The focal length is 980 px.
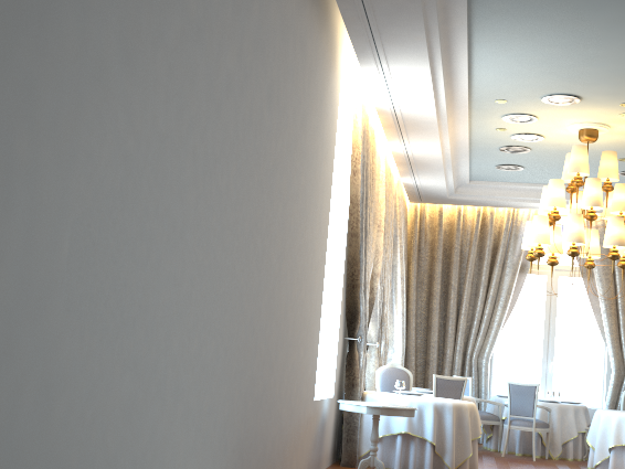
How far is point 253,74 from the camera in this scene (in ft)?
20.5

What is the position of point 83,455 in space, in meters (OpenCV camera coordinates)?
(-0.91, 0.88, 3.82)

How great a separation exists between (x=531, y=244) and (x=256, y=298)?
615 centimetres

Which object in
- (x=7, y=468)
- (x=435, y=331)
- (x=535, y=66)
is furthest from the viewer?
(x=435, y=331)

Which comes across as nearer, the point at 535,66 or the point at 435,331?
the point at 535,66

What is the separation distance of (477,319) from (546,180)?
2726 mm

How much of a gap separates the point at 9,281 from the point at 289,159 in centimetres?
461

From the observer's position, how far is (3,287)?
10.1 feet

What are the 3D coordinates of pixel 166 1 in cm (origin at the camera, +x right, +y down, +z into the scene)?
(-67, -107, 448)

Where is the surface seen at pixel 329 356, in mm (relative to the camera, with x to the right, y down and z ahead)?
(188, 1370, 10975)

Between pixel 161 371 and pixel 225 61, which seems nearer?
pixel 161 371

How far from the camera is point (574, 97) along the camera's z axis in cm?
1106

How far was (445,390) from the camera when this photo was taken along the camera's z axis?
513 inches

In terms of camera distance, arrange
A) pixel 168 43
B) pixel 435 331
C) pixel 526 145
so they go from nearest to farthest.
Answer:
1. pixel 168 43
2. pixel 526 145
3. pixel 435 331

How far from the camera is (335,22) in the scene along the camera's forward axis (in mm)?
9361

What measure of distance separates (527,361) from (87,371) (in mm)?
20732

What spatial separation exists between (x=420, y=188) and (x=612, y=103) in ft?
16.6

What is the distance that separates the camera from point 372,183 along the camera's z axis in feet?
39.2

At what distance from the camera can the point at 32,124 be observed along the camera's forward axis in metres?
3.21

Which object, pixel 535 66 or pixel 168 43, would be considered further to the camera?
pixel 535 66

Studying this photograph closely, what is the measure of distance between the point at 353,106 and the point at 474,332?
23.0 ft

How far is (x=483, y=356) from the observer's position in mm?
16817

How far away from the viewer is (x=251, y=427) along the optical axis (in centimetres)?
683
